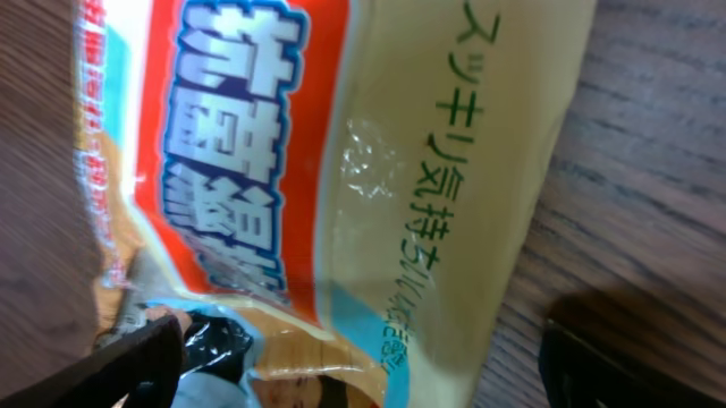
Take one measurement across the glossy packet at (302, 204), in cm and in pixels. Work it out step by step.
Actual size ≈ 10.7 cm
Edge pixels: (89, 204), (533, 204)
Size in the image = 533 - 89 = 444 px
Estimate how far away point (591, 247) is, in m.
0.088
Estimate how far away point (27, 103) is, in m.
0.152
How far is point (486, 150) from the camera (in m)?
0.068
